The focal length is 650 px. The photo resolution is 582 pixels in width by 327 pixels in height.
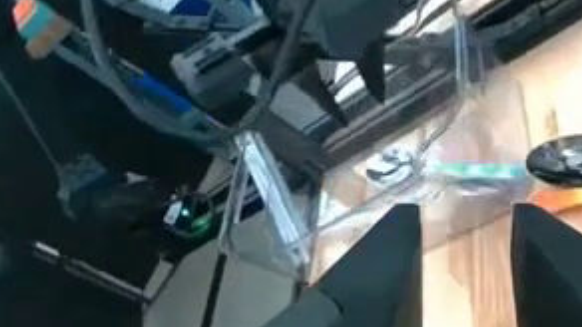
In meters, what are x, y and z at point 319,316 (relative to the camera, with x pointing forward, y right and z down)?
(0.069, 0.003, 0.016)

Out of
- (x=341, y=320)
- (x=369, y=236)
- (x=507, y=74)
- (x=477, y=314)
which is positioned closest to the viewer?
(x=341, y=320)

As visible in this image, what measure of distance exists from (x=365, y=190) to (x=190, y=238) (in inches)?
11.86

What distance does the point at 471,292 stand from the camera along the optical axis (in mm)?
453

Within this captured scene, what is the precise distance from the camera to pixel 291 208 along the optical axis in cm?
65.2

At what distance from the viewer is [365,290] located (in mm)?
74

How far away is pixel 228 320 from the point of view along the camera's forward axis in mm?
2300

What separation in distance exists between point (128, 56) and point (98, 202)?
25.4 centimetres

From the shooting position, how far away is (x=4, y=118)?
2.707m

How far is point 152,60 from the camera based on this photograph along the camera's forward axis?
606 mm

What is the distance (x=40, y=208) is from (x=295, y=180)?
2.278 m

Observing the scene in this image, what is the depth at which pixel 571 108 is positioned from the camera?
0.466 m

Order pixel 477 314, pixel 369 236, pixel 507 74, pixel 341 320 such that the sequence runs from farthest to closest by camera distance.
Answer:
pixel 507 74 > pixel 477 314 > pixel 369 236 > pixel 341 320

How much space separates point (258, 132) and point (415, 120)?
15.8 cm

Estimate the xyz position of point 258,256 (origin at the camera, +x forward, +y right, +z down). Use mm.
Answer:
(644, -28, 89)

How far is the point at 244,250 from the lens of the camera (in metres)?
0.639

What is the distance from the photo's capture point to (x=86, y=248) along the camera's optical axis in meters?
2.781

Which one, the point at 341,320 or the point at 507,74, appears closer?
the point at 341,320

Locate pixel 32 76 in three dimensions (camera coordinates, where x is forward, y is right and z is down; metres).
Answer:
(0.841, -0.307, -0.107)

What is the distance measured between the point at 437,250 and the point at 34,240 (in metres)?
2.453

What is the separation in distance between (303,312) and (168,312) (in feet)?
9.024

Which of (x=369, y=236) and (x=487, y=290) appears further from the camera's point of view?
(x=487, y=290)

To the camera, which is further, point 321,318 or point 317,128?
point 317,128
